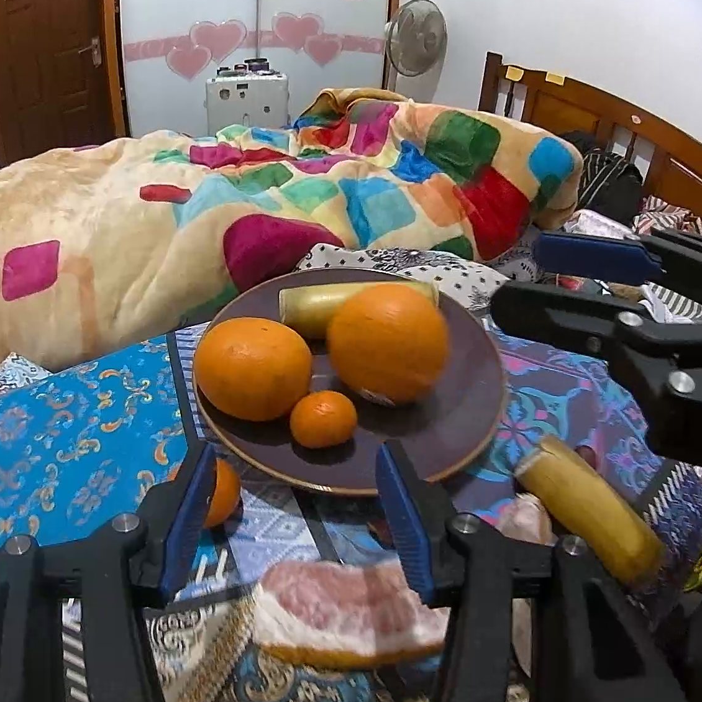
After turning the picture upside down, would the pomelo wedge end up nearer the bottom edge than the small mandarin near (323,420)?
no
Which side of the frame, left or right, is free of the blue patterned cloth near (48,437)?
right
